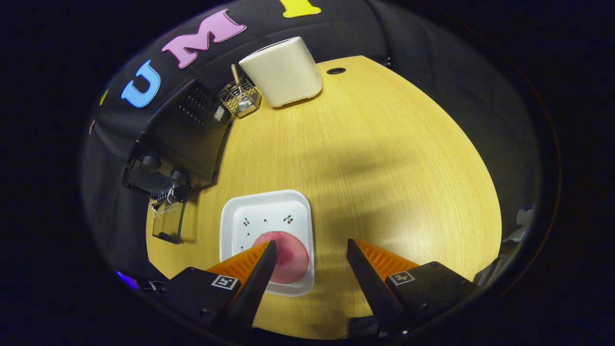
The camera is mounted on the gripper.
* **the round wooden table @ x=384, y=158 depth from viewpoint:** 20.0 cm
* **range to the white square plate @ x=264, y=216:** 22.2 cm
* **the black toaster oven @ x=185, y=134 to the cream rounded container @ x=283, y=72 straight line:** 23.0 cm
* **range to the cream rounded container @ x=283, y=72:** 22.6 cm
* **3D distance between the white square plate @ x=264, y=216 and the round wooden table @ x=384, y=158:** 19.8 cm
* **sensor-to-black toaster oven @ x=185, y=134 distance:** 21.5 cm
